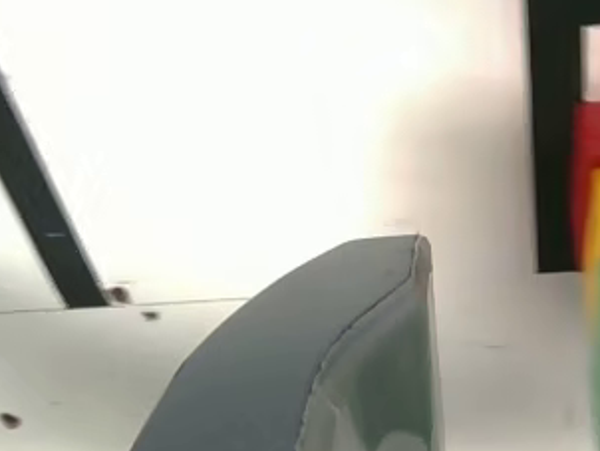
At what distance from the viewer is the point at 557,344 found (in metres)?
0.29

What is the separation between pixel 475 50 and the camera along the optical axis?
0.24 m

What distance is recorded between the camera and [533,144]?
250 mm

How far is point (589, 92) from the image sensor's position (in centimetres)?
23.7

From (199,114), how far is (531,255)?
0.407 ft

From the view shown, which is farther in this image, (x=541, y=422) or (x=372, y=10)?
(x=541, y=422)

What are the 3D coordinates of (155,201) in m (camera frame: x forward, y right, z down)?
(0.293, -0.050, -0.008)

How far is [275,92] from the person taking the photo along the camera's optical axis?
26.1 centimetres

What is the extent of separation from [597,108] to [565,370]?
113mm

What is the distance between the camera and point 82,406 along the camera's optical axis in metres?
0.36

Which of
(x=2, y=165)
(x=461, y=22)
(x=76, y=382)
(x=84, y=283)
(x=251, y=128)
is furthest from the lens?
(x=76, y=382)

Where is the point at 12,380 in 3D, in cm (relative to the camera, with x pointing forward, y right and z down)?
(36.0, -12.6, 7.0)

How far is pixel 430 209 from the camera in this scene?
0.27 metres

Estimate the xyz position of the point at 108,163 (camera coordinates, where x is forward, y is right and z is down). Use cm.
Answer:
(28.9, -6.6, -2.1)

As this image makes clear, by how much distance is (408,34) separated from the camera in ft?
0.79

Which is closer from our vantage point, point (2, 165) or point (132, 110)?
point (132, 110)

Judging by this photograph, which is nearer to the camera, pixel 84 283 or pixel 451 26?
pixel 451 26

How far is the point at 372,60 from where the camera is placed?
0.813 feet

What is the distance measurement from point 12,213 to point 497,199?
17.9cm

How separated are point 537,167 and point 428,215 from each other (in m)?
0.04

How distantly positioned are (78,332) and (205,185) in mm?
97

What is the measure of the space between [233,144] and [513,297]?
11.5 centimetres

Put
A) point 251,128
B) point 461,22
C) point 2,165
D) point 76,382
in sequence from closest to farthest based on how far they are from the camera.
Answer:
1. point 461,22
2. point 251,128
3. point 2,165
4. point 76,382
